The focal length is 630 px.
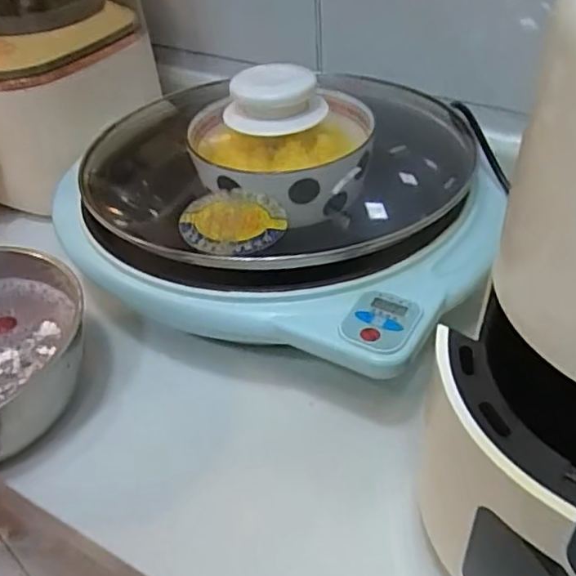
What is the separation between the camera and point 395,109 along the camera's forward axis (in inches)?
23.96

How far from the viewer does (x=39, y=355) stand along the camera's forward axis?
17.79 inches

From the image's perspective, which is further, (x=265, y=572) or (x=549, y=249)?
(x=265, y=572)

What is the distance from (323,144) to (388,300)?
0.149 m

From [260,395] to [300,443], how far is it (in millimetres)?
52

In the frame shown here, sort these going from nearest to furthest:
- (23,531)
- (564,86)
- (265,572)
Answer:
1. (564,86)
2. (265,572)
3. (23,531)

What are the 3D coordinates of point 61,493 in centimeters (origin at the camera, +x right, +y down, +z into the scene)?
(-14.8, 13.5, 40.9)

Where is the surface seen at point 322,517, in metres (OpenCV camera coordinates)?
(0.022, 0.146, 0.394)

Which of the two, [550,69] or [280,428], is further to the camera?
[280,428]

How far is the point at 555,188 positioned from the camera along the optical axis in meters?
0.275

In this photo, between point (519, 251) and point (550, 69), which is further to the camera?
point (519, 251)

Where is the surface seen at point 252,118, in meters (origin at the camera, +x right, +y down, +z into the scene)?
(-0.027, -0.130, 0.486)

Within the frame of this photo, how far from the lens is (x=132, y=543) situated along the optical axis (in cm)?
38.3

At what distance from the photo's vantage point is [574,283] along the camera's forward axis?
284mm

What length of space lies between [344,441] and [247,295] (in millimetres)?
124

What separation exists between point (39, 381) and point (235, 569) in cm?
17.2

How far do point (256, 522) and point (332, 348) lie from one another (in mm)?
121

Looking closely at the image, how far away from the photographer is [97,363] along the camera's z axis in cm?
49.9

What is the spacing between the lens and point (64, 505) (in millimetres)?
402

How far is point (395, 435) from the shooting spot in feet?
1.422

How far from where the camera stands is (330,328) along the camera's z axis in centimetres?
39.7

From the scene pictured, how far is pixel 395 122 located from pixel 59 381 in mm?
391

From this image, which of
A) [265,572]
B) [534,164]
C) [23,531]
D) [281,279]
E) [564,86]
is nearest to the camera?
[564,86]
